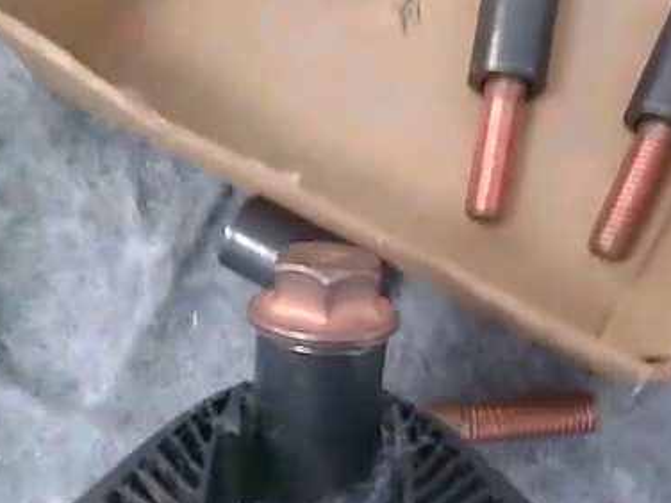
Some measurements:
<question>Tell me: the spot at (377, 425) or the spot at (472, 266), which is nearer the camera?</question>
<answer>The spot at (377, 425) is closer to the camera.</answer>
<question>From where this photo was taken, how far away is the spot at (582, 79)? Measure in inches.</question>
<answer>The camera is 7.9 inches from the spot at (582, 79).</answer>
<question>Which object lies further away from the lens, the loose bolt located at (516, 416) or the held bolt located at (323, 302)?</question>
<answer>the loose bolt</answer>
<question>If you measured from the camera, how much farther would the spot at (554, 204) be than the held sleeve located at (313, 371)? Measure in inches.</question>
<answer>By about 3.3 inches.</answer>
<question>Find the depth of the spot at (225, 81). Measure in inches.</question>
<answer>The depth is 8.3 inches.</answer>
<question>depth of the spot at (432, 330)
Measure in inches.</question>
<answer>Maybe 7.5 inches.</answer>
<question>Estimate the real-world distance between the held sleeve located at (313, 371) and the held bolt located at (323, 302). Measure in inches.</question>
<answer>Somewhere around 0.4 inches.</answer>
